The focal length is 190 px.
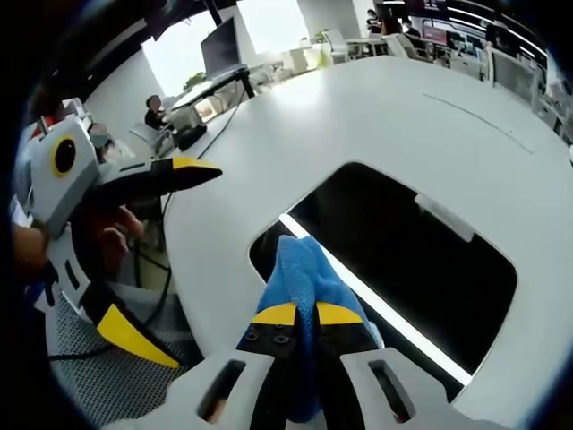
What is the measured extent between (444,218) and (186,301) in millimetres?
270

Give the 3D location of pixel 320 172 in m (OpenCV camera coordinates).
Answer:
(0.025, -0.055, 0.214)

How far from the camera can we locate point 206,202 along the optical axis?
0.800ft

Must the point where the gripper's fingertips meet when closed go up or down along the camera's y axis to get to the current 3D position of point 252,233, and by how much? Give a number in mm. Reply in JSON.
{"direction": "up", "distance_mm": 41}

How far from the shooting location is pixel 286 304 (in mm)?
101

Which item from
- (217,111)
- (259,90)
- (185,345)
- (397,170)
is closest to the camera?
(185,345)

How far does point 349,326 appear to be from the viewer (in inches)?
3.01

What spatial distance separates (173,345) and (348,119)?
1.280 feet

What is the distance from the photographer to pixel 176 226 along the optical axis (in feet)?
0.78

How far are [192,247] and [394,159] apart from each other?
0.27 metres

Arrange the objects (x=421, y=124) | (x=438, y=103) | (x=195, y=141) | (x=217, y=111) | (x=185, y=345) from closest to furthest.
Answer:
(x=185, y=345) < (x=421, y=124) < (x=438, y=103) < (x=195, y=141) < (x=217, y=111)

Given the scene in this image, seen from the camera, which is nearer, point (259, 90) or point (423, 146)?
point (423, 146)

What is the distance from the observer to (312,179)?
210 millimetres

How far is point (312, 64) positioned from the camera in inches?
123.67

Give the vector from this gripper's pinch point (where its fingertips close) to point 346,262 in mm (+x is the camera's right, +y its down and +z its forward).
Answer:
(27, -21, 15)

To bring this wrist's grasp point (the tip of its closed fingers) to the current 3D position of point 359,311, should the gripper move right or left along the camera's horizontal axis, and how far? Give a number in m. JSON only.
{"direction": "right", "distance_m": 0.029}

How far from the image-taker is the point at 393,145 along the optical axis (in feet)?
0.69

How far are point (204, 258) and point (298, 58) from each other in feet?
15.34

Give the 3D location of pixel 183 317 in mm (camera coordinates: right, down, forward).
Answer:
(-123, 105, 155)

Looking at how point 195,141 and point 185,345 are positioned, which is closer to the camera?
point 185,345

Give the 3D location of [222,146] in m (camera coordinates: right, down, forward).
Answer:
(-0.154, -0.148, 0.340)

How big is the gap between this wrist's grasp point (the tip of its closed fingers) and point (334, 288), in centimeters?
2.1

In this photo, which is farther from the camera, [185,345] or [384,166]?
[384,166]

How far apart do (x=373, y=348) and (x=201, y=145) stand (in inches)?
18.96

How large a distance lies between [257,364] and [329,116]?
339 millimetres

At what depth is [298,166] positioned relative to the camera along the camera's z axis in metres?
0.23

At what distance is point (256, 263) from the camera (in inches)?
6.49
